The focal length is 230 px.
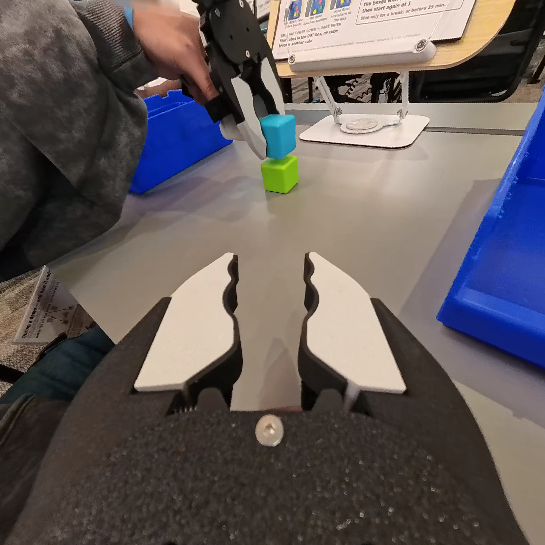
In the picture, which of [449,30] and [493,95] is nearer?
[449,30]

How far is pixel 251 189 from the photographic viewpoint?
37.7 cm

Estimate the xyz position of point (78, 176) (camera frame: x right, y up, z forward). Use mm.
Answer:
(-219, 108, 258)

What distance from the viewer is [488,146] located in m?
0.356

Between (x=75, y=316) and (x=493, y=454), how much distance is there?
794 mm

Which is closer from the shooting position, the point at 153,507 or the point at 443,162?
the point at 153,507

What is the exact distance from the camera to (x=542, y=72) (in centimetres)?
268.1

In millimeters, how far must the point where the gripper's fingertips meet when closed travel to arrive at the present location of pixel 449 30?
385

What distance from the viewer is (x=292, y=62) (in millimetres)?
380

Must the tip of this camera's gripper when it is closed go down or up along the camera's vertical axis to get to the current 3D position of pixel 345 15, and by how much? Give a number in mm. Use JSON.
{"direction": "up", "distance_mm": 365}

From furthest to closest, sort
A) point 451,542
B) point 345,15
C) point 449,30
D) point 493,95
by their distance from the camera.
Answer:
point 493,95
point 345,15
point 449,30
point 451,542

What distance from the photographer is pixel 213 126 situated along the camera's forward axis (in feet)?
1.602

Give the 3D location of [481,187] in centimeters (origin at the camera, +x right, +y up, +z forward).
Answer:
(26.4, 10.8, 28.9)

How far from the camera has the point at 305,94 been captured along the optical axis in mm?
3483

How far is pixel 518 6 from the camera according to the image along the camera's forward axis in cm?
107.8

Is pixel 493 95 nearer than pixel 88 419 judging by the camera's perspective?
No

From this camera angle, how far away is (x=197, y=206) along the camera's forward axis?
0.366 m

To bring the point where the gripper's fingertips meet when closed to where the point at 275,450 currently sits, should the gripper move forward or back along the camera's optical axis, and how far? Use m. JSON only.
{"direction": "back", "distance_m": 0.097}

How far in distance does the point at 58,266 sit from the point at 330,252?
0.357 m

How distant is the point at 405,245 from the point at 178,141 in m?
0.438

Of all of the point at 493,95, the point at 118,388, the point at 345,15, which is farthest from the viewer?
the point at 493,95

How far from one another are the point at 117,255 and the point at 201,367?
1.010 ft

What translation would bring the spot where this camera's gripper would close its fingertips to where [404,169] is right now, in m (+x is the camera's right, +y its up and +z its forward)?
(0.202, 0.147, 0.204)

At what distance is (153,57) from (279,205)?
0.218 m

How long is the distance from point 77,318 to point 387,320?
0.767m

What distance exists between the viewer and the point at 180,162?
461mm

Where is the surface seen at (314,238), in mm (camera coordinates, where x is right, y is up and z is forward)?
(50, 41, 271)
